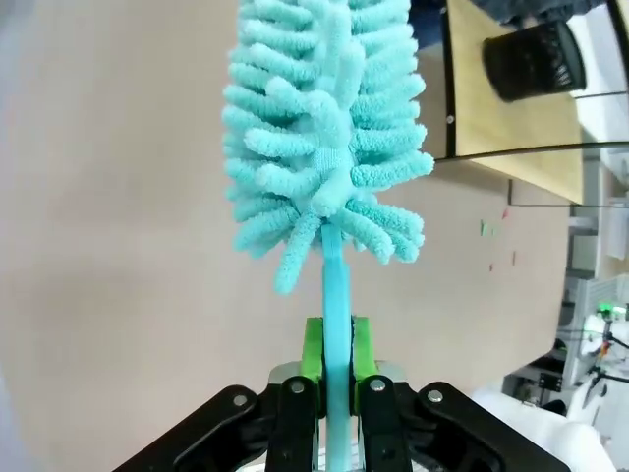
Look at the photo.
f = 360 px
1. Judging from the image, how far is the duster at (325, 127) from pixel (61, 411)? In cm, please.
39.1 cm.
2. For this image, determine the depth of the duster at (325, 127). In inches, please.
4.3 in.
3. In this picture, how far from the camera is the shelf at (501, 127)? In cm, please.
35.0 cm.
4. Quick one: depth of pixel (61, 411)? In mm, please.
282 mm.
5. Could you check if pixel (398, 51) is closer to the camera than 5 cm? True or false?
False.
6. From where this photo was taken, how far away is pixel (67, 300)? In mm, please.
289 mm.
